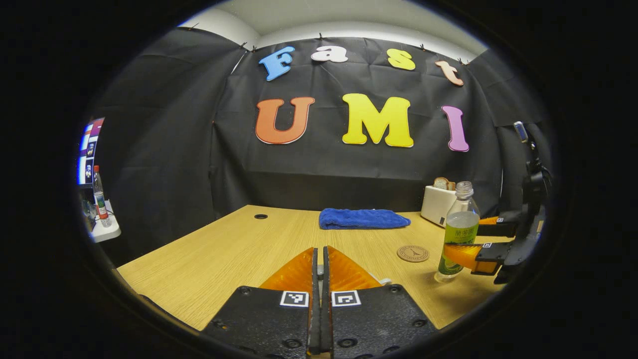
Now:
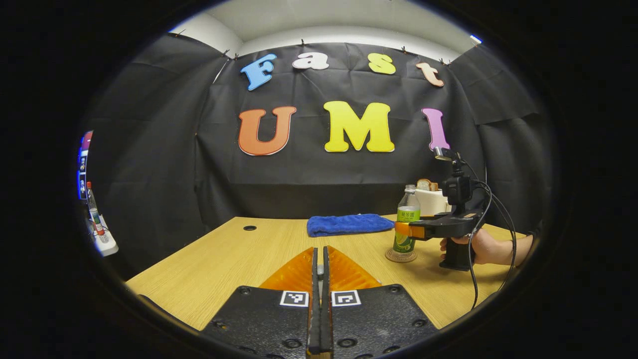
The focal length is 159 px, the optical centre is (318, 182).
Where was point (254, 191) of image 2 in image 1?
[268, 180]
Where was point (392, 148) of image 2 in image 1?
[410, 144]
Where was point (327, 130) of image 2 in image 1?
[346, 122]
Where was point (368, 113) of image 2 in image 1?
[387, 107]
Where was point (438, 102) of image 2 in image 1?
[458, 101]
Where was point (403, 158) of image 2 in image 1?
[422, 154]
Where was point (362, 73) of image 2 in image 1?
[382, 67]
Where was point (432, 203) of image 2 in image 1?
[447, 202]
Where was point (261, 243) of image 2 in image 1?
[270, 232]
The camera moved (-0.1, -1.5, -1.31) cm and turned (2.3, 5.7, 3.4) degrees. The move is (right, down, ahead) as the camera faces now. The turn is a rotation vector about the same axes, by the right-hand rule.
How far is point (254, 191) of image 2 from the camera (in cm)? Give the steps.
In image 1: (268, 180)
Lens distortion: small
Without the rotation = (268, 180) rotated by (-2.3, -5.7, -3.4) degrees = (250, 190)
Parallax in x = 250 - 254 = -4 px, too small to triangulate
Estimated depth ~ 68.8 cm
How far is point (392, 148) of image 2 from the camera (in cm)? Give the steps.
In image 1: (410, 144)
Lens distortion: too large to triangulate
Estimated depth ~ 67.4 cm
